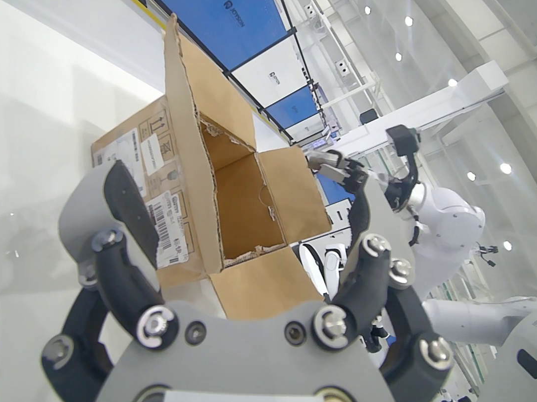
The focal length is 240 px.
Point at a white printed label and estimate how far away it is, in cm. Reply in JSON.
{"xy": [167, 214], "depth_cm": 26.0}
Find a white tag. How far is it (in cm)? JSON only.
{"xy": [153, 158], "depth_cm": 27.7}
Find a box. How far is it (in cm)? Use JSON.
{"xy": [224, 205], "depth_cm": 58.4}
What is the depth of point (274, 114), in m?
4.607
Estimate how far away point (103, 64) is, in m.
0.454
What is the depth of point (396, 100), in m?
5.443
